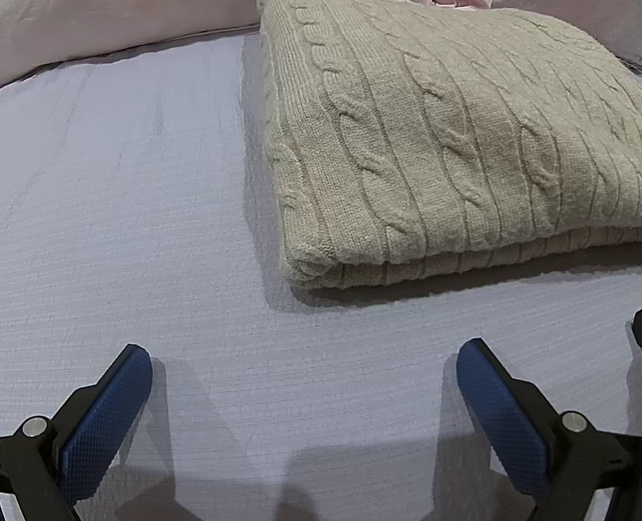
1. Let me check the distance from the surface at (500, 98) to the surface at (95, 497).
177 mm
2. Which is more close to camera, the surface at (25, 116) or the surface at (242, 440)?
the surface at (242, 440)
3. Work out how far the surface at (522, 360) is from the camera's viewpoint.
107 mm
